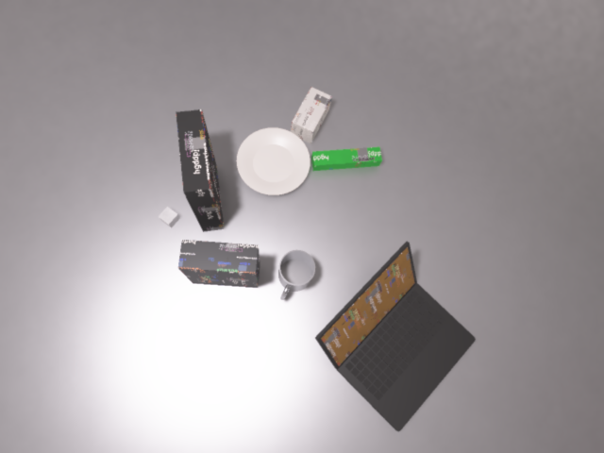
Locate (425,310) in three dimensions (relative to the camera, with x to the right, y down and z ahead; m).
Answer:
(0.312, 0.214, 1.162)

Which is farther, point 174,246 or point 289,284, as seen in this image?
point 174,246

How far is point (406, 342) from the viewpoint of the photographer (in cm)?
113.7

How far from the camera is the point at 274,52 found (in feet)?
4.47

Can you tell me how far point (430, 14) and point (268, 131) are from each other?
0.67 meters

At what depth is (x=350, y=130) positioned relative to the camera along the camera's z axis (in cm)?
130.7

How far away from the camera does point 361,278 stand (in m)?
1.19

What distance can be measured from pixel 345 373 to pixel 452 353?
0.27 m

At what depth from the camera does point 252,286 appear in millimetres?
1134

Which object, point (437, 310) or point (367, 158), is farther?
point (367, 158)

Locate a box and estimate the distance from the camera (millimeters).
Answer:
(310, 114), 1232 millimeters

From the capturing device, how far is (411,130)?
132.1cm

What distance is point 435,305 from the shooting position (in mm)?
1168

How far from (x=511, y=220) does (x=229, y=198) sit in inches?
30.37

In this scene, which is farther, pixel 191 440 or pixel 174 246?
pixel 174 246

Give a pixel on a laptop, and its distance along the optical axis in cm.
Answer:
(394, 341), 113.6 cm

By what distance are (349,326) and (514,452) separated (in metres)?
0.51

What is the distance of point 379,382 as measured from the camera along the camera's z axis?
1.10 m

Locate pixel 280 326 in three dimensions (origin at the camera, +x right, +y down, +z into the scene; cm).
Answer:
(-5.3, 24.7, 113.8)

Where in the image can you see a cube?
(169, 217)
